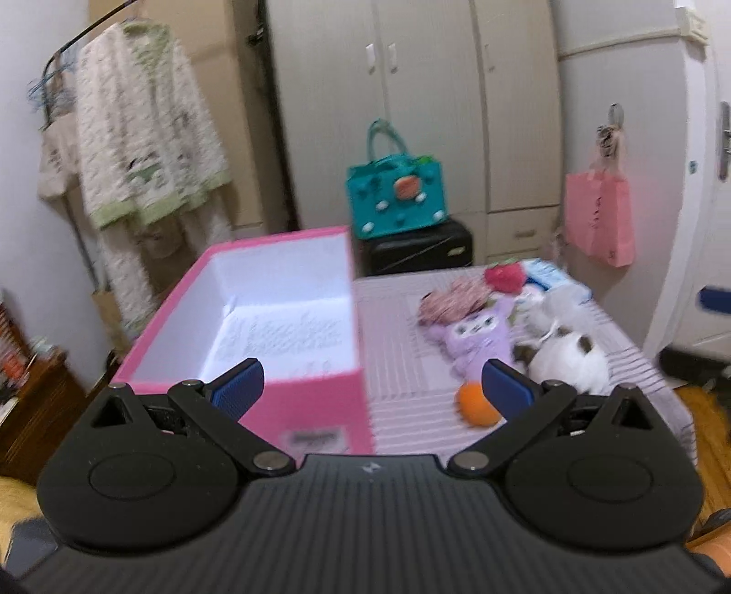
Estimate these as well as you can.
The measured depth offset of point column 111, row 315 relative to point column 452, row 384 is twenty-nine inches.
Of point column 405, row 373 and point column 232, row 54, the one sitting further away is point column 232, row 54.
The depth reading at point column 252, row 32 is forty-one inches.
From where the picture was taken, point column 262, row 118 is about forty-six inches away.
